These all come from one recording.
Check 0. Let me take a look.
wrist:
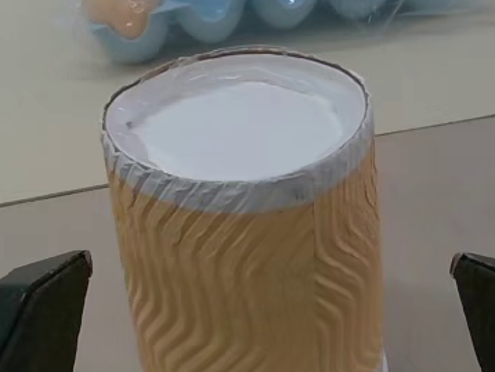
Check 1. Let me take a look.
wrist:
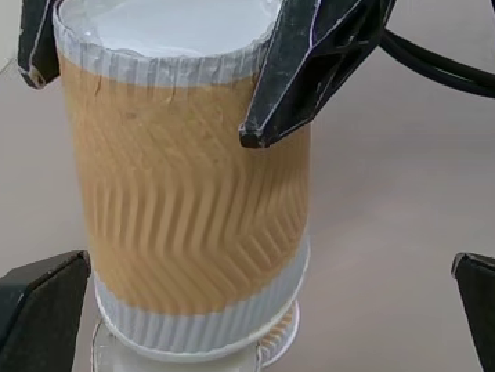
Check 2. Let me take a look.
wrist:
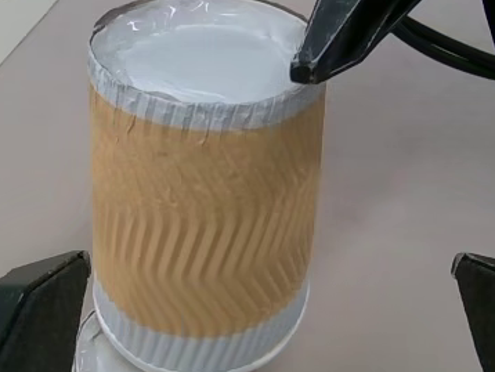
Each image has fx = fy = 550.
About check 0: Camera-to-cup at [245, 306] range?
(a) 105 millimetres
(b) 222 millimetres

(a) 105 millimetres

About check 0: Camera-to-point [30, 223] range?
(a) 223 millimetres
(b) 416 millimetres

(a) 223 millimetres

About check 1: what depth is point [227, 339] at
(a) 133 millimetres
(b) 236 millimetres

(a) 133 millimetres

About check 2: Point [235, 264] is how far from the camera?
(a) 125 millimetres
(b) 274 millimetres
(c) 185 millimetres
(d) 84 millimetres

(a) 125 millimetres

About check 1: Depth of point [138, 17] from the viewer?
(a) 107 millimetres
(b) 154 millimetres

(a) 107 millimetres

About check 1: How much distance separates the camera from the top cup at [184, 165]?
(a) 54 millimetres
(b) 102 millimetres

(b) 102 millimetres

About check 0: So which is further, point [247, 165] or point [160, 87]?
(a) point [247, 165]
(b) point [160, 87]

(b) point [160, 87]

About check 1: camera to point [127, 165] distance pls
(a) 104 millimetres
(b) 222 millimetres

(a) 104 millimetres

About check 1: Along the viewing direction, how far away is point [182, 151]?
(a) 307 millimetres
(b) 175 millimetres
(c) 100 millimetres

(c) 100 millimetres

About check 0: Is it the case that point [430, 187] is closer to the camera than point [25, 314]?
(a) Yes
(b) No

(b) No

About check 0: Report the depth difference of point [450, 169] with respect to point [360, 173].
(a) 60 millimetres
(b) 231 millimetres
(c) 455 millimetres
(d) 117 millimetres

(d) 117 millimetres

